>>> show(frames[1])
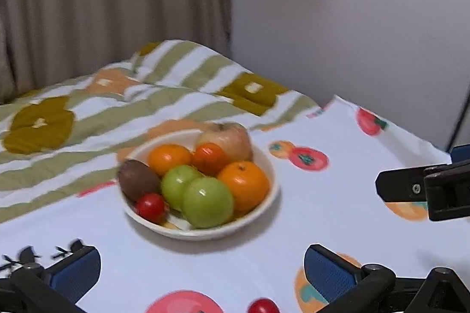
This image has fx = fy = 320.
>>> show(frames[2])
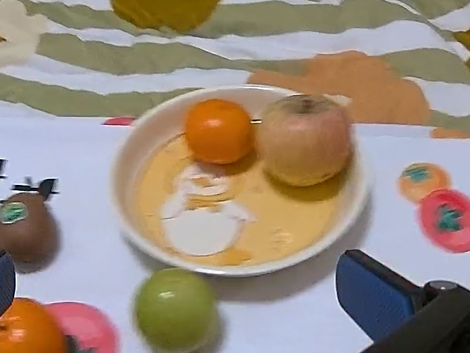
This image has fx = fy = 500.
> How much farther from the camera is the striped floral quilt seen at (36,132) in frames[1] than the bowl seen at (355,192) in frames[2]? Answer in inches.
21.1 inches.
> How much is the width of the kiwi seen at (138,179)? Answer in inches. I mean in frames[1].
1.7 inches.
